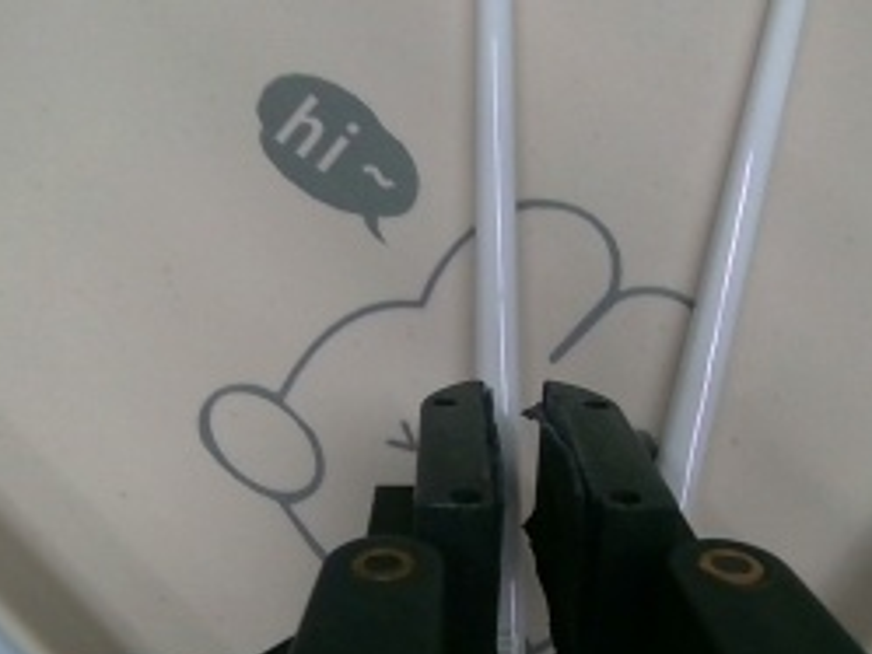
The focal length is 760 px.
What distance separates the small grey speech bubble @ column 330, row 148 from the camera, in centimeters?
13 centimeters

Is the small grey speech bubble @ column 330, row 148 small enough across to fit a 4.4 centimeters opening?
yes

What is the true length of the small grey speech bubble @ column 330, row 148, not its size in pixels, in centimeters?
3 centimeters

